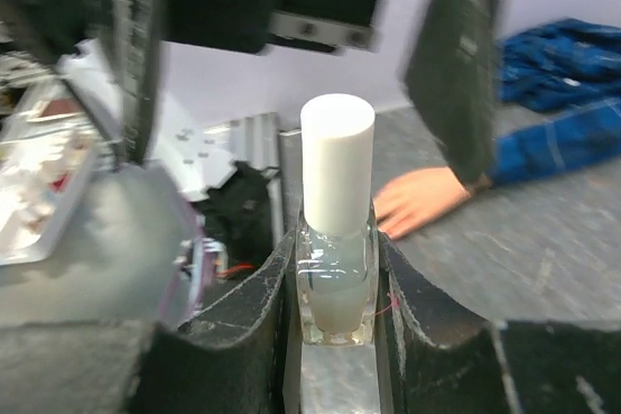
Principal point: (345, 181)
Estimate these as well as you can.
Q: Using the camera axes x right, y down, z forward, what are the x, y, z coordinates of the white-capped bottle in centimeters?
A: (-0.2, 1.5, 10.7)
